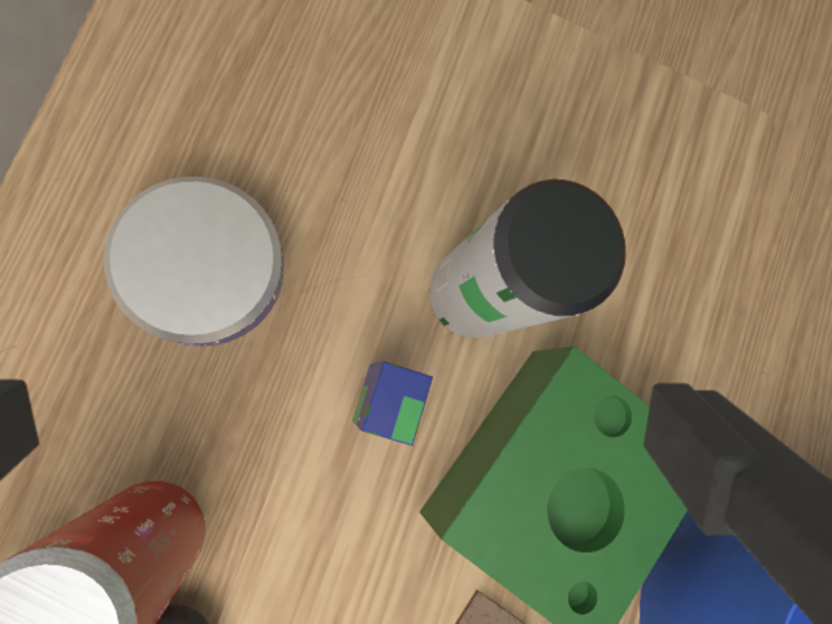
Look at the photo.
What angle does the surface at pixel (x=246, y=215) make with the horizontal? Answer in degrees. 0
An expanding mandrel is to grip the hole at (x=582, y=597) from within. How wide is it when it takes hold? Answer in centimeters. 1.5
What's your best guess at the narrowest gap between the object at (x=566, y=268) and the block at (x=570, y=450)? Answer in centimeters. 2.3
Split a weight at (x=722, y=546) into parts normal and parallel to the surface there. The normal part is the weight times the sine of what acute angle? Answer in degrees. 3
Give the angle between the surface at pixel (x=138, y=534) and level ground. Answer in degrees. 90
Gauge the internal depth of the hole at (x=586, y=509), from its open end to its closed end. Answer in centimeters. 1.6
